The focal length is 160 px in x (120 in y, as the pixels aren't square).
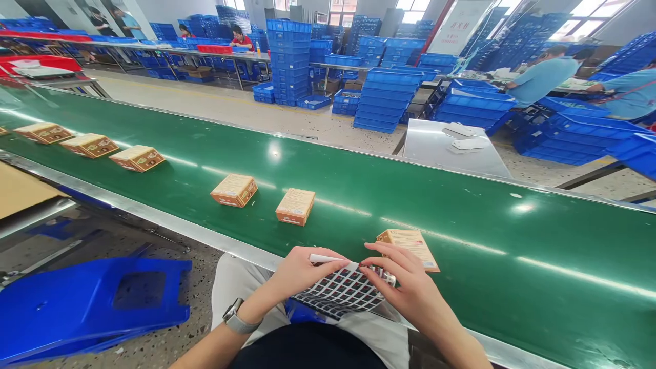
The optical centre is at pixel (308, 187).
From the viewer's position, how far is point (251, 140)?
761 mm

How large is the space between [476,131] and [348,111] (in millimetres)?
2282

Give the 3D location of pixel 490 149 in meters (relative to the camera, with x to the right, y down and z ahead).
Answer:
(0.891, -0.248, 0.801)

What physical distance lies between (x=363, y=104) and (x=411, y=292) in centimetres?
245.9

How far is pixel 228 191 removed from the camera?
433 millimetres

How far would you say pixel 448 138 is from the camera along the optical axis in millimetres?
914

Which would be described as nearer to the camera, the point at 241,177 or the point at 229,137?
the point at 241,177

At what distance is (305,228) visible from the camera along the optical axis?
43.2 centimetres

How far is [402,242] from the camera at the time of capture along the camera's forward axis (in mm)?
345

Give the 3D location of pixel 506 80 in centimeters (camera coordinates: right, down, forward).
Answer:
(266.4, -192.6, 219.8)

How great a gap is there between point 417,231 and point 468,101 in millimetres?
2483

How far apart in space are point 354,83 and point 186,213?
12.333ft

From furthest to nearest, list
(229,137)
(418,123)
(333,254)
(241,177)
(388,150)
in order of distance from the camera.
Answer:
(388,150), (418,123), (229,137), (241,177), (333,254)

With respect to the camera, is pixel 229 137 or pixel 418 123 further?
pixel 418 123

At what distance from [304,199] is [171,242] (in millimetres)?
1289

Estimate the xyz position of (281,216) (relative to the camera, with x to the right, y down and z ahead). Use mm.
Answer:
(-69, 94, 410)

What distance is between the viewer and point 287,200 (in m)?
0.41

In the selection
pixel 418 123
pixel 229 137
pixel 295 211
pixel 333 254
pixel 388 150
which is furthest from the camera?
pixel 388 150

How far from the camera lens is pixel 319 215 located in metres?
0.47

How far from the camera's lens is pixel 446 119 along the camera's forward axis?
6.773 ft

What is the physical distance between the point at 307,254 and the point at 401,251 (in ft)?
0.48

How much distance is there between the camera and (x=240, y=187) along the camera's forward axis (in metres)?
0.44

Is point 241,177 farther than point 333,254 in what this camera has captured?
Yes
